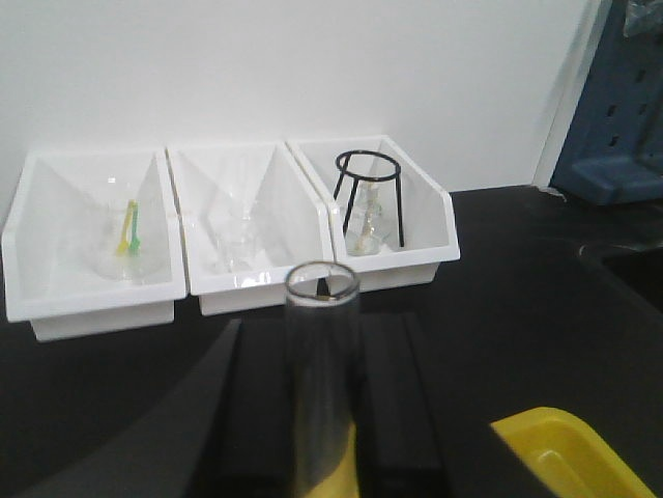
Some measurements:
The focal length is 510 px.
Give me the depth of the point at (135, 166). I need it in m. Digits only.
0.624
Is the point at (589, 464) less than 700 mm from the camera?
Yes
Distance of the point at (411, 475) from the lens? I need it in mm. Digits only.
71
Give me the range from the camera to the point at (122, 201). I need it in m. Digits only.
0.618
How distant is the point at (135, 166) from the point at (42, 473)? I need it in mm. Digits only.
351
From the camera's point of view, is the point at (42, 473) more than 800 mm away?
No
